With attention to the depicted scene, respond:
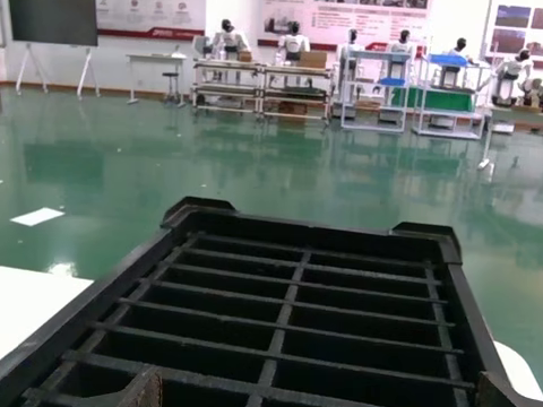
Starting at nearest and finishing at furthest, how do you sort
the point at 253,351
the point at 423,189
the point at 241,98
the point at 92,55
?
the point at 253,351 → the point at 423,189 → the point at 241,98 → the point at 92,55

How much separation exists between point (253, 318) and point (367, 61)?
653.9 cm

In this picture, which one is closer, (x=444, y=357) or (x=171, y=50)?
(x=444, y=357)

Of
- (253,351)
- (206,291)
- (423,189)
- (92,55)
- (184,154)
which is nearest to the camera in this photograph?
(253,351)

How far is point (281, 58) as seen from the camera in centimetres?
654.9

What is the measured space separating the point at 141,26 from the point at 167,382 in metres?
7.780

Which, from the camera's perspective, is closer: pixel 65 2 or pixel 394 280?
pixel 394 280

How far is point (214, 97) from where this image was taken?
698.6cm

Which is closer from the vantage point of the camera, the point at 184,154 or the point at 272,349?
the point at 272,349

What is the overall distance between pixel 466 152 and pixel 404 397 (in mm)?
5901

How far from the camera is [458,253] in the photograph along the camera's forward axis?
0.465 meters

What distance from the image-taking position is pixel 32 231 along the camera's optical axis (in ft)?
8.439

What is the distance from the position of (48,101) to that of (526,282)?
7.025 meters

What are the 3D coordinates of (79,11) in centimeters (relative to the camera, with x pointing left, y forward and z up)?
(299.0, 693.4, 299.7)

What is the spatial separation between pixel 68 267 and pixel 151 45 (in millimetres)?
5925

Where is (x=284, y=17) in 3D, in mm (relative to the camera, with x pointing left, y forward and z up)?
(-206, 6851, 2916)

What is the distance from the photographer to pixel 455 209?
341.9 centimetres

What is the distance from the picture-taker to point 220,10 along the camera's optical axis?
698.5cm

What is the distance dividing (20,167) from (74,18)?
4266 millimetres

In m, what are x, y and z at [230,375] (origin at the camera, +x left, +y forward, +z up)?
(0.032, 0.350, -0.134)

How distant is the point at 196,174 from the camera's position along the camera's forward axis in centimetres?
387.9

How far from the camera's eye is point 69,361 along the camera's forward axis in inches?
13.05

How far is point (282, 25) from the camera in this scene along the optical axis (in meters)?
6.890
